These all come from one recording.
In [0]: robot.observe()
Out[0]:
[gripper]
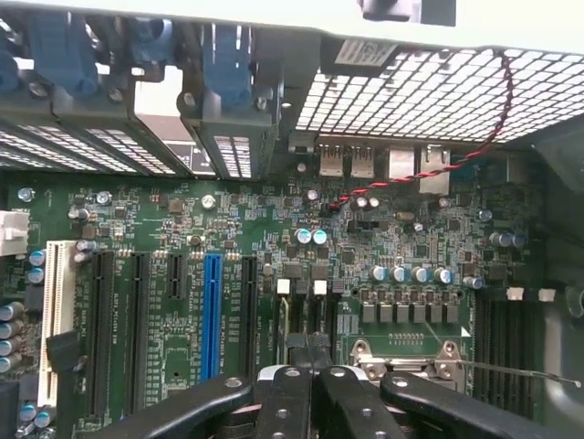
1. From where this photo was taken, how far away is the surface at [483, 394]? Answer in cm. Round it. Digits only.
22
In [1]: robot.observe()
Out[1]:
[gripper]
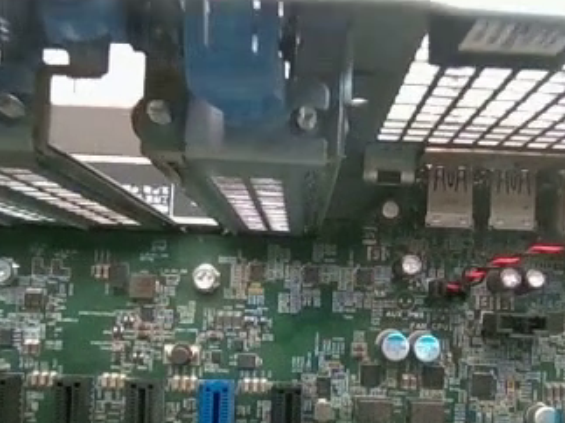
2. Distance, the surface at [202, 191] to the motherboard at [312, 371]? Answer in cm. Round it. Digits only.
9
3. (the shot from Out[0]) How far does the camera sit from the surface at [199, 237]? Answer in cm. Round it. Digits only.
21
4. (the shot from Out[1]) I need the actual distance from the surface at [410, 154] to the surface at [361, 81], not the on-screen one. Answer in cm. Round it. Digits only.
6
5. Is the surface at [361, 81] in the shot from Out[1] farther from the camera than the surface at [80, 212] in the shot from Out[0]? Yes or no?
No.
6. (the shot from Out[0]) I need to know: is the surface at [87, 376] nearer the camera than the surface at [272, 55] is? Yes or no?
No.
